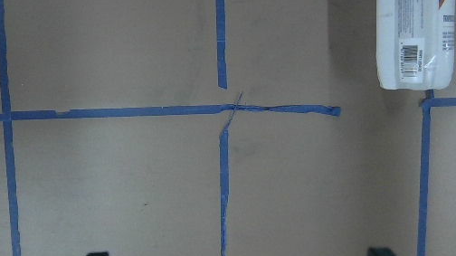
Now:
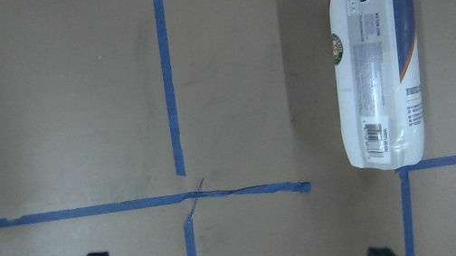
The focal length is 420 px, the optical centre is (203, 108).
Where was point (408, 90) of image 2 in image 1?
[445, 17]
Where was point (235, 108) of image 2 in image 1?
[279, 29]
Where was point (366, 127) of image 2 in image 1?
[403, 48]
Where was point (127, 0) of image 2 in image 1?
out of view
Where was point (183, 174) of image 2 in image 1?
[224, 86]
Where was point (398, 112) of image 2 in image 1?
[434, 36]
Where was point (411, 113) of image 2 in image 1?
[445, 38]
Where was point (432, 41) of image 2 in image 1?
out of view
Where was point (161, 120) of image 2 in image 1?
[209, 33]
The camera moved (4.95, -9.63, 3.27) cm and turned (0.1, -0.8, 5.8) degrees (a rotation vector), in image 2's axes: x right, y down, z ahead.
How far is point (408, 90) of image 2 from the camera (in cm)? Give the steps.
Same point in image 1: (445, 17)
Lens distortion: small
Corrected for the turn = (445, 17) rotated by (-0.1, 0.8, -5.8) degrees = (442, -7)
Disparity in y = -7 − 90 = -97 px
Pixels from centre = -7 − 108 = -115 px
Depth = (focal length × move down − pixels from centre × move ahead) / disparity = (420 × (-9.63) − (-115) × 3.27) / (-97) = (-4044.6 − (-376.05)) / (-97) = -3668.55 / (-97) = 37.8 cm
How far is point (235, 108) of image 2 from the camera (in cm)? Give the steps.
Same point in image 1: (279, 29)
Lens distortion: small
Corrected for the turn = (279, 29) rotated by (-0.1, 0.8, -5.8) degrees = (277, 22)
Disparity in y = 22 − 108 = -86 px
Pixels from centre = 22 − 108 = -86 px
Depth = (focal length × move down − pixels from centre × move ahead) / disparity = (420 × (-9.63) − (-86) × 3.27) / (-86) = (-4044.6 − (-281.22)) / (-86) = -3763.38 / (-86) = 43.8 cm
